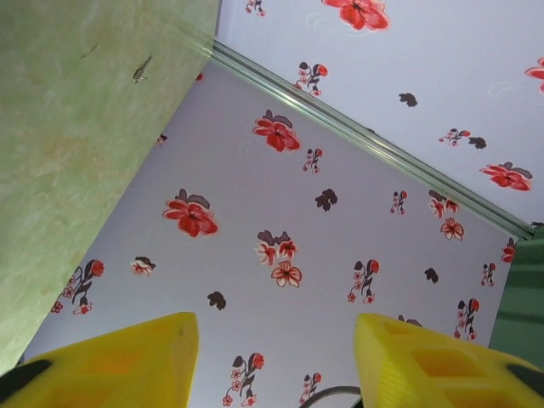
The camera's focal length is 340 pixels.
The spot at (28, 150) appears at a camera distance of 29.3 cm.
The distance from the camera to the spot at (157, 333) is 7.7 cm.
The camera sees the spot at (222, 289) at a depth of 70.0 cm.
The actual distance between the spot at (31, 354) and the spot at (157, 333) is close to 70.1 cm.
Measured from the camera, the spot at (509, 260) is 89.2 cm away.
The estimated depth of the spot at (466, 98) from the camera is 61.0 cm.
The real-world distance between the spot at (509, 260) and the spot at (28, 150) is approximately 106.5 cm.
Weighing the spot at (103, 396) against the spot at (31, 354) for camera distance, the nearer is the spot at (103, 396).
